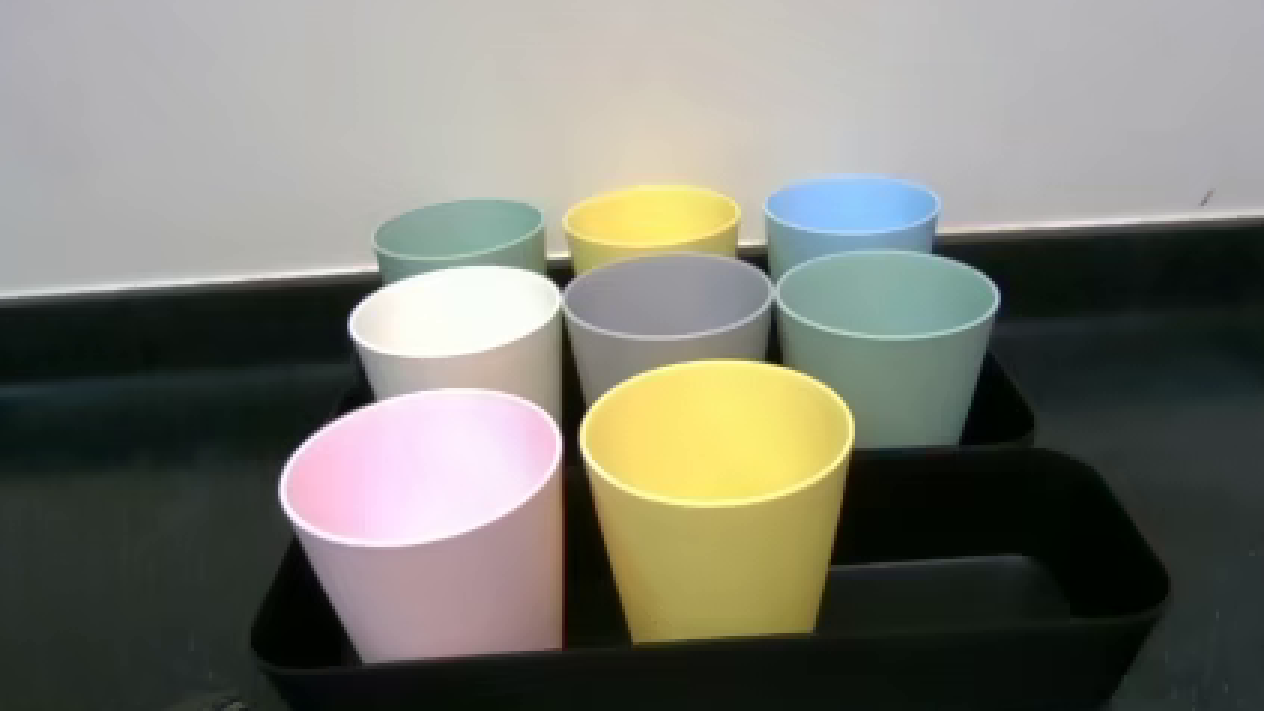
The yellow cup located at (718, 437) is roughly 69 millimetres across.
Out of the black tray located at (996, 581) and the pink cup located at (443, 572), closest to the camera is the pink cup.
